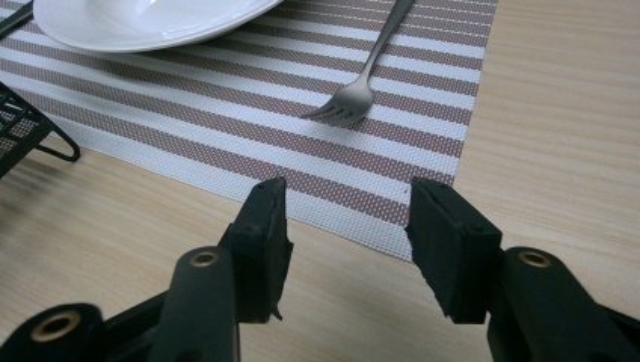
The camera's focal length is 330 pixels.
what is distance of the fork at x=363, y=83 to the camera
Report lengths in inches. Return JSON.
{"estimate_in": 7.7}

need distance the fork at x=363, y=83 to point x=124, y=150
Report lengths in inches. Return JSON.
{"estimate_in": 5.7}

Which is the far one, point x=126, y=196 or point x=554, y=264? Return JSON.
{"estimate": "point x=126, y=196"}

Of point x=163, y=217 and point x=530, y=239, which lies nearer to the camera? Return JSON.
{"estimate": "point x=530, y=239"}

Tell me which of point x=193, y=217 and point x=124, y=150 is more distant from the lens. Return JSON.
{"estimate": "point x=124, y=150"}

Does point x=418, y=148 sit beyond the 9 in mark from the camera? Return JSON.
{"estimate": false}

